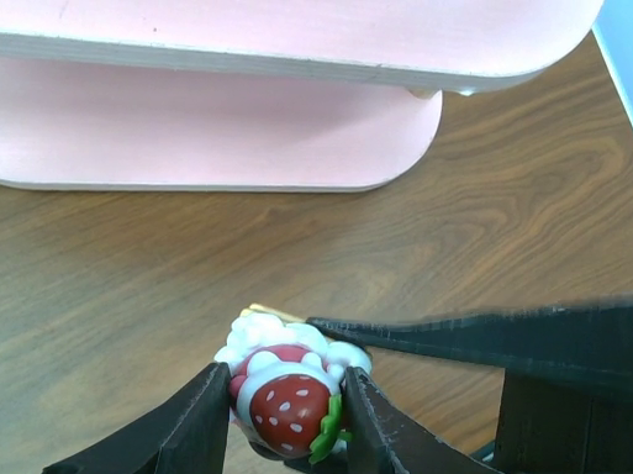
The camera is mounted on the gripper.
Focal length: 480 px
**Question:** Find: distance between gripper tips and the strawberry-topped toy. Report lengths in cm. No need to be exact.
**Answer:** 2 centimetres.

